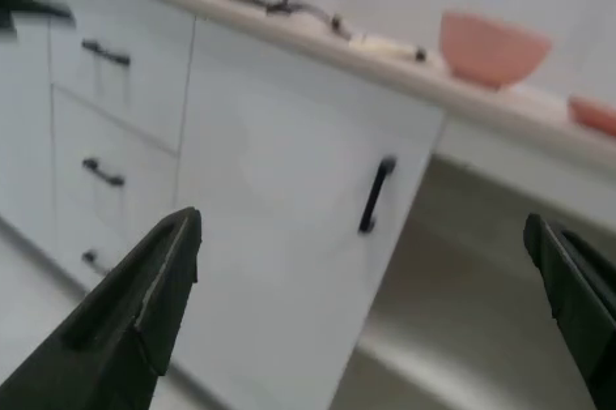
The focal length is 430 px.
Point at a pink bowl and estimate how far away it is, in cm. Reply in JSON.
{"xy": [495, 52], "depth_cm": 51.3}
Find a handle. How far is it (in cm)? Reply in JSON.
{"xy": [390, 162], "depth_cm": 51.4}
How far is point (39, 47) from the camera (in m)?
0.85
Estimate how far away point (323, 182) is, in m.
0.58
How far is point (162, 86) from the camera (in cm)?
68.8
